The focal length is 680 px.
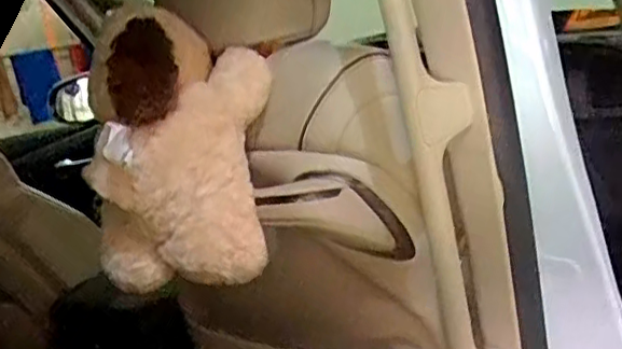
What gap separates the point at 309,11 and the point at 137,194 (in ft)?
1.058

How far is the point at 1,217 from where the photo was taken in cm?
125.4

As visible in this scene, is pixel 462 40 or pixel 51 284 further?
pixel 51 284

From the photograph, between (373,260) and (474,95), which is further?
(373,260)

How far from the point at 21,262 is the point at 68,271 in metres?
0.083

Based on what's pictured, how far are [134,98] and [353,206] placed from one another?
247 millimetres

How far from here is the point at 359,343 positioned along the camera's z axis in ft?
2.973

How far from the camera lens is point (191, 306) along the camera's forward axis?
3.266 feet

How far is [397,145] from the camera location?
71.6 centimetres

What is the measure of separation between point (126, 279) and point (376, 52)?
0.365m

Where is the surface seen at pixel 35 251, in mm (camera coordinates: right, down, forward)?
(-507, 142, 1269)

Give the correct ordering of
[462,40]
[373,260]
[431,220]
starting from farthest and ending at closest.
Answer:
[373,260], [431,220], [462,40]

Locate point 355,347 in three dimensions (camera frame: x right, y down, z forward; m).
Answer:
(0.060, 0.236, 0.914)

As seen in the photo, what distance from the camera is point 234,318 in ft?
3.149

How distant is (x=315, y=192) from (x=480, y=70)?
209 mm

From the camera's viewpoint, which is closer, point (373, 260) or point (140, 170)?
point (140, 170)

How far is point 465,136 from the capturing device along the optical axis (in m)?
0.647

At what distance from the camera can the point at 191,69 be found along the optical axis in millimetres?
709

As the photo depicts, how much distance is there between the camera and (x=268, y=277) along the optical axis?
871mm

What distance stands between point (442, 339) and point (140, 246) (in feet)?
1.164

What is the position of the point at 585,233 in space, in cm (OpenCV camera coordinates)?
(30.0, 6.4, 72.2)

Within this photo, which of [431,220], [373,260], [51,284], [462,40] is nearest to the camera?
[462,40]

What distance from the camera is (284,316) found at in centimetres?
92.0
